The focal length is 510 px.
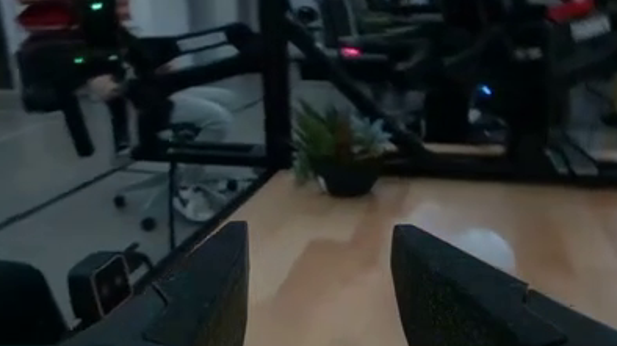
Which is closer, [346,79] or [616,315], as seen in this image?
[616,315]

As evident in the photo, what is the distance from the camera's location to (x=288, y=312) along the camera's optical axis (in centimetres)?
44.0

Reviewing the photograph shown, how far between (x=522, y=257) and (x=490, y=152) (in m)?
0.273

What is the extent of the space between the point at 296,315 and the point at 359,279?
82 mm

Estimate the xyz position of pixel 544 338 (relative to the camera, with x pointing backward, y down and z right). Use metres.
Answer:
(-0.064, 0.020, 0.028)

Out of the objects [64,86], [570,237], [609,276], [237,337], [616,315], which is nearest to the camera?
[237,337]

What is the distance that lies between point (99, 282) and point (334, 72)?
0.461 metres

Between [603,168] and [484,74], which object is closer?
[484,74]

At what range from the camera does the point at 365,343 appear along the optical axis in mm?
400

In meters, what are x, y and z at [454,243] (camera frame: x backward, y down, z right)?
(-0.552, 0.074, 0.153)

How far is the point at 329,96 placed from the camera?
72.0 centimetres

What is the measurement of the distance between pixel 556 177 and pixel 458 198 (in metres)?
0.140

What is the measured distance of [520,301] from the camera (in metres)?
0.075

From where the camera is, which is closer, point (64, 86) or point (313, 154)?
point (313, 154)

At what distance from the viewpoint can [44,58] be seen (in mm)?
745

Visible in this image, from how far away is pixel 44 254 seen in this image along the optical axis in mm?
2134

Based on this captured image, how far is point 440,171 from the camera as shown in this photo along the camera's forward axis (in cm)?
73.8

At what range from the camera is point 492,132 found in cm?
73.5

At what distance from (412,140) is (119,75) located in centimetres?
48.0

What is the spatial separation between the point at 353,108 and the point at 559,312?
646mm

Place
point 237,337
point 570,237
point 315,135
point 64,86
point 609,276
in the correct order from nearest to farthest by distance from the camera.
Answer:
point 237,337 < point 609,276 < point 570,237 < point 315,135 < point 64,86

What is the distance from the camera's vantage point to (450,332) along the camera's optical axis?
0.083 meters

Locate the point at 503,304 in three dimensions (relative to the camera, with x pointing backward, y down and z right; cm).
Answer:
(-7.3, 1.8, 2.7)
